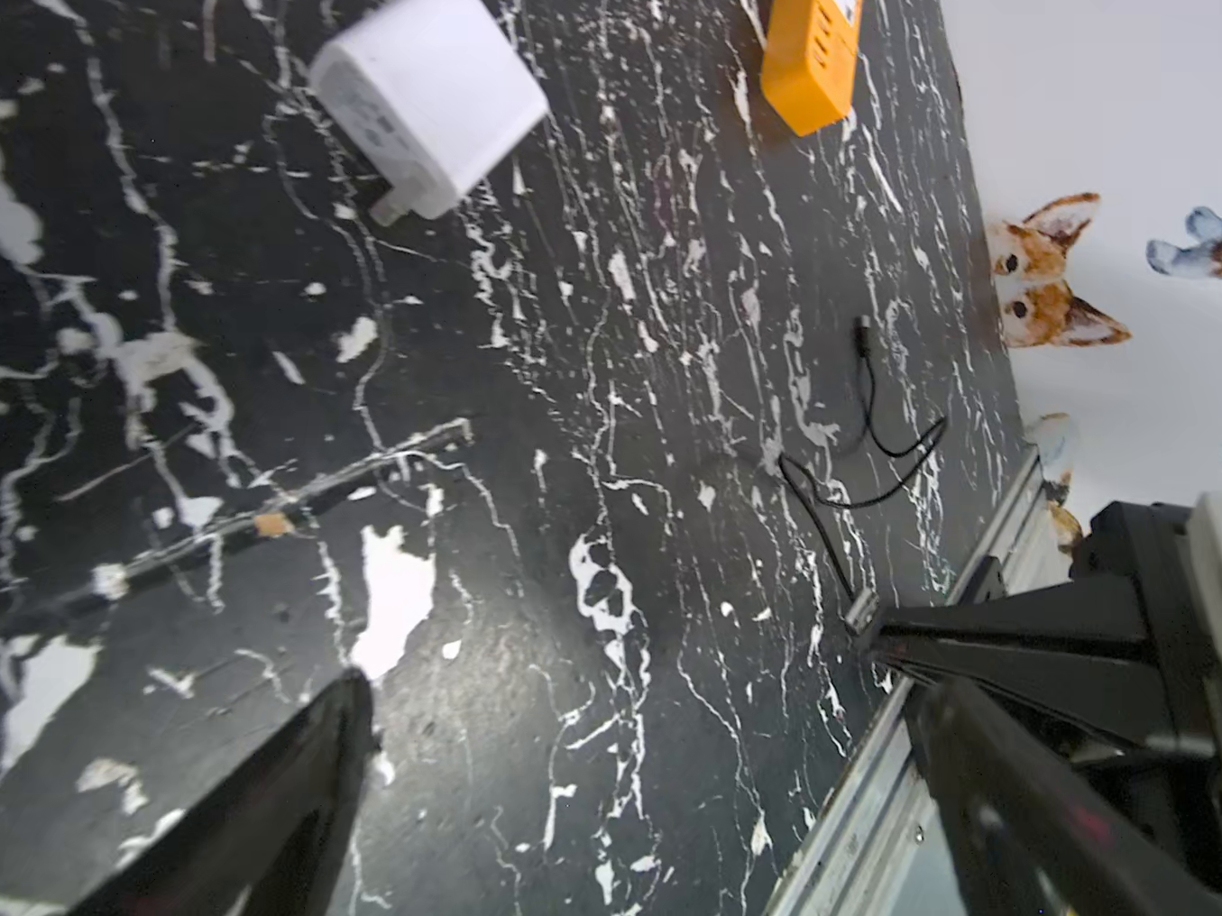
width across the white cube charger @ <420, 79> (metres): 0.056
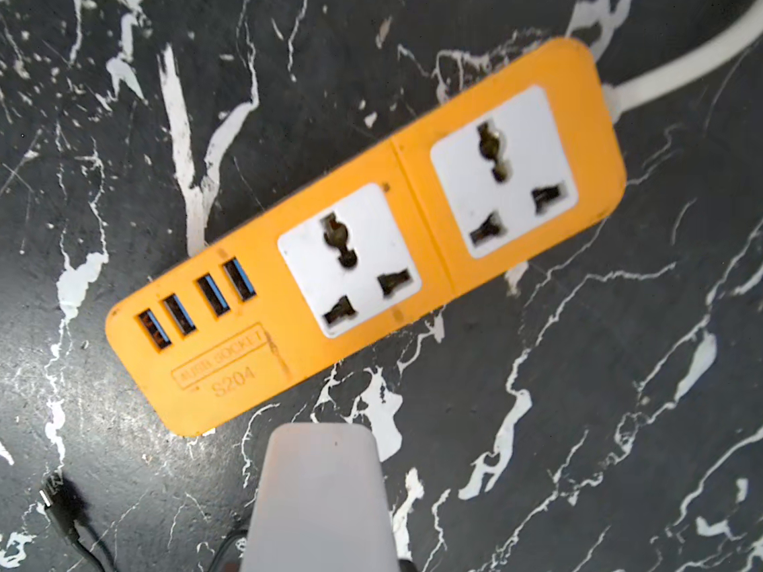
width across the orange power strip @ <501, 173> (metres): 0.049
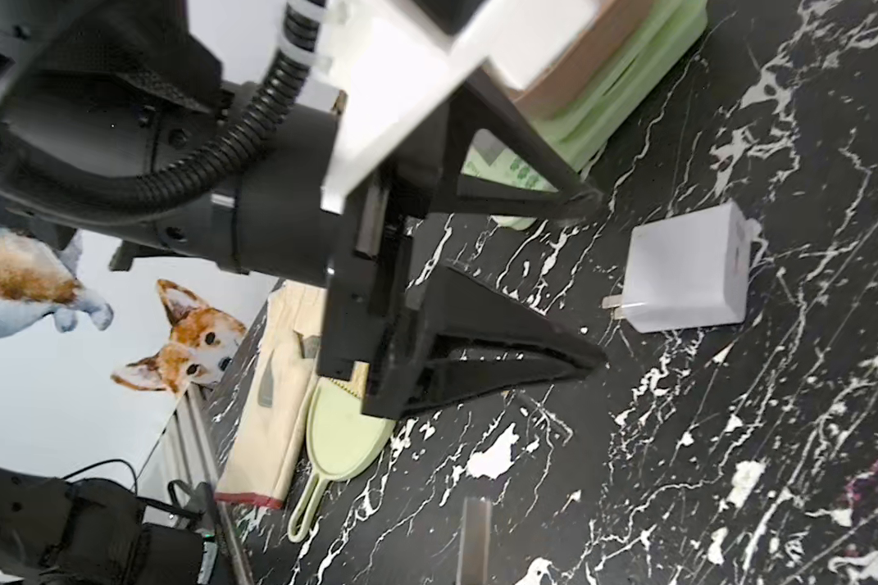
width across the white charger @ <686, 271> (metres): 0.057
